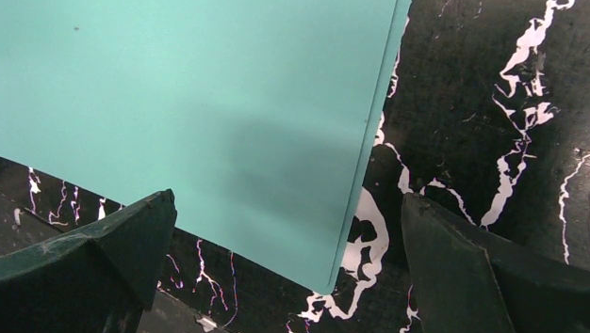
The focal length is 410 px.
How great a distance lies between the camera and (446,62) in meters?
0.13

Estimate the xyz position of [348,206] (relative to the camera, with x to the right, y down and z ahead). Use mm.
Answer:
(22, 16, 166)

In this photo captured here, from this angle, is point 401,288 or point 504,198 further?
point 401,288

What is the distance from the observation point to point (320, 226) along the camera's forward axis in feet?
0.57

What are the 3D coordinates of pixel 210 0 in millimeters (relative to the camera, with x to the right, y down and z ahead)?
(-33, -66, 161)

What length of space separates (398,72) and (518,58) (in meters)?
0.04

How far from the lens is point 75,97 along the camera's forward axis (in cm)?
21.9

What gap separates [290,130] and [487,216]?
0.08m

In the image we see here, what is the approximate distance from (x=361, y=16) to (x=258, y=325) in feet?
0.53

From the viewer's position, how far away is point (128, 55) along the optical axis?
19.1 centimetres

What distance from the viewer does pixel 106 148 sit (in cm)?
22.1

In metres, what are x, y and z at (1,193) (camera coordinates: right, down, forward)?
(-0.210, 0.019, 0.297)

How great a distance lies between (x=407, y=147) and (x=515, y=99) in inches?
1.50

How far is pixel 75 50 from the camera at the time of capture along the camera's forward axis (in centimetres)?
20.7

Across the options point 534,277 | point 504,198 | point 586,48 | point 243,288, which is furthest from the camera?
point 243,288

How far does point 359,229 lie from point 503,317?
9.5 cm

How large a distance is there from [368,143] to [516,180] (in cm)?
5.2

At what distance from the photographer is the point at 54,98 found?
22.8cm

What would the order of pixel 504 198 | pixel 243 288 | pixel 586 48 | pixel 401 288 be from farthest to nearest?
pixel 243 288
pixel 401 288
pixel 504 198
pixel 586 48

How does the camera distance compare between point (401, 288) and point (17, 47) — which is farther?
point (17, 47)

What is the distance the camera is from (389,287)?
0.17 meters

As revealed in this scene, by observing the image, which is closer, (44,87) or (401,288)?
(401,288)

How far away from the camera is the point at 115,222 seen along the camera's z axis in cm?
10.9
